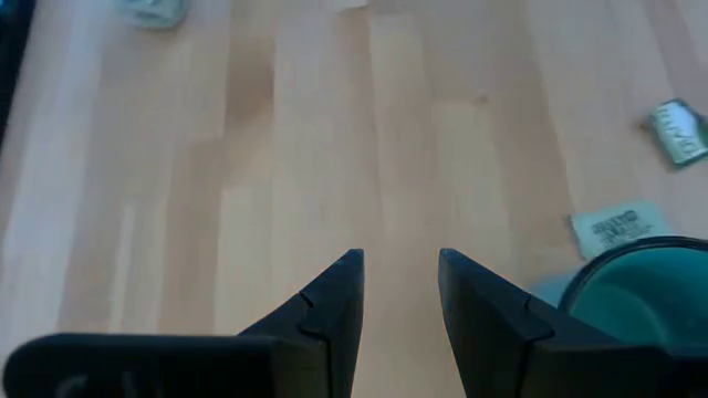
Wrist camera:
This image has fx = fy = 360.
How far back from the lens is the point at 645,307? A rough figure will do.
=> ~237mm
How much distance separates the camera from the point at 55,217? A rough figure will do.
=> ~334mm
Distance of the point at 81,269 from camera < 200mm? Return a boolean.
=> false
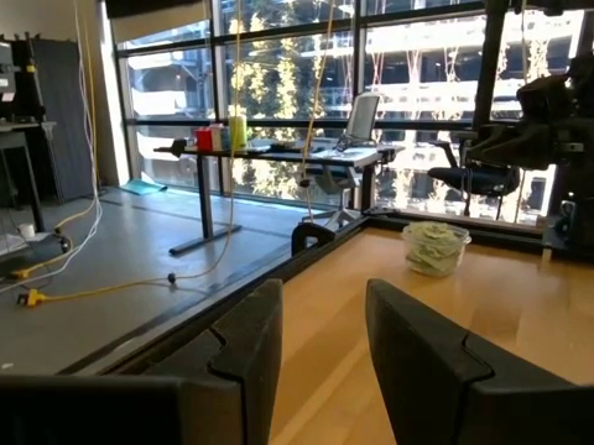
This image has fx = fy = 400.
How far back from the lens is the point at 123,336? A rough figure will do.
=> ~1897mm
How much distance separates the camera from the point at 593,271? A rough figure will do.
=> ~624mm
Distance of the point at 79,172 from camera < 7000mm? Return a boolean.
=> true
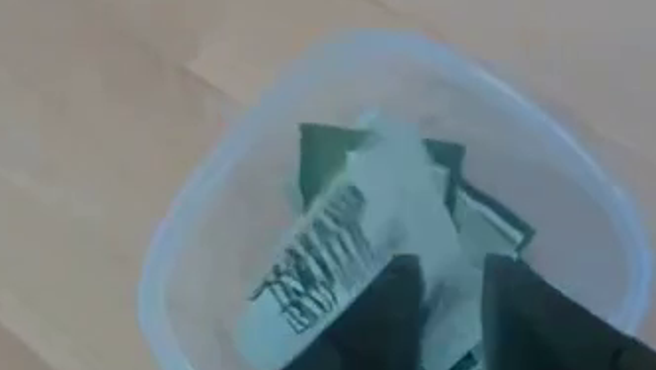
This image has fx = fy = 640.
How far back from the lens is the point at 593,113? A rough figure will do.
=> ~161mm
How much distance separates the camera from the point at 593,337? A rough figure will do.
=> ~73mm
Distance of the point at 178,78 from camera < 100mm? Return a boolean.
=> false
